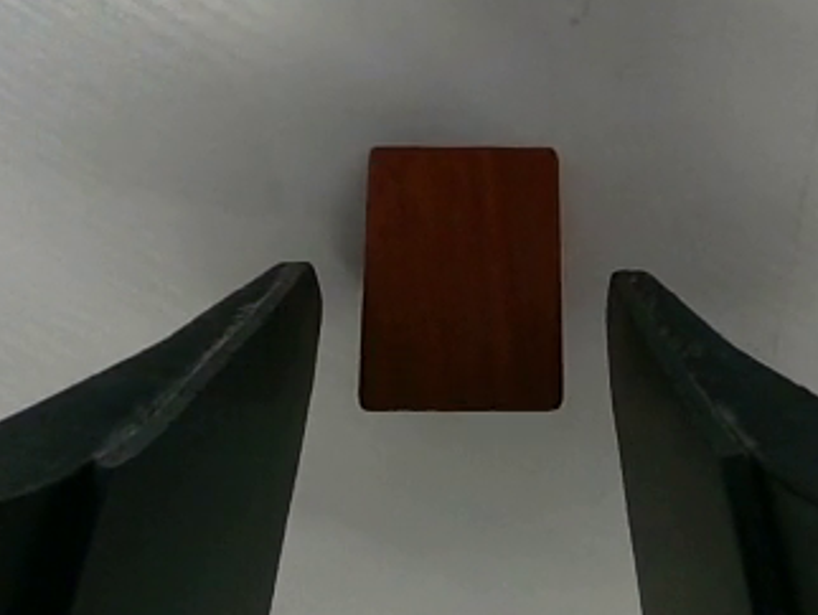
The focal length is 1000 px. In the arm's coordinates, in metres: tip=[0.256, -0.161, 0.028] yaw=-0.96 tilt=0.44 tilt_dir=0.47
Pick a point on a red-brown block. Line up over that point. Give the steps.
Red-brown block: pixel (461, 301)
Where the gripper would land: (461, 289)
Offset right in the image ≈ -0.001 m
Offset up in the image ≈ 0.001 m
Image right, in the arm's axes = (cos(yaw), sin(yaw)) = (cos(-0.96), sin(-0.96)) = (0.574, -0.819)
Image up, in the arm's axes = (-sin(yaw), cos(yaw)) = (0.819, 0.574)
Move = offset right × image right + offset up × image up = -0.001 × (0.574, -0.819) + 0.001 × (0.819, 0.574) = (0.000, 0.001) m
Goal = tip + move = (0.256, -0.161) + (0.000, 0.001) = (0.256, -0.160) m
Distance to move = √(0.000² + 0.001²) = 0.001 m
Lined up before moving (within 0.02 m)? 0.001 < 0.02, so yes
